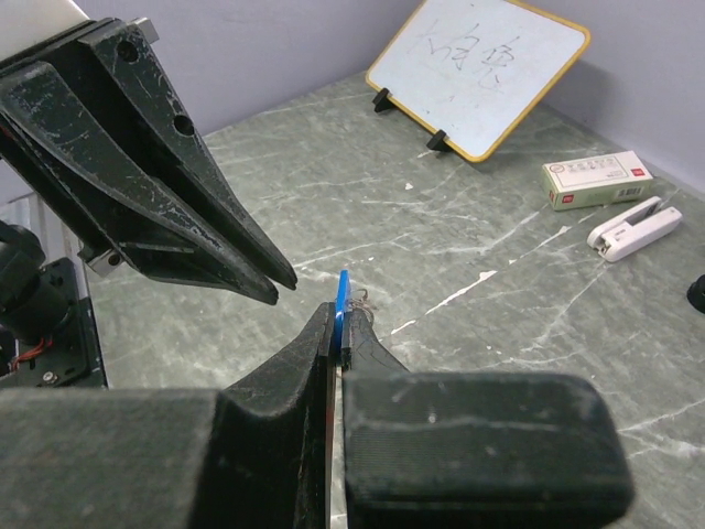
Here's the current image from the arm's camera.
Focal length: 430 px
the white stapler width across (mm): 44
length of the white stapler (mm): 99
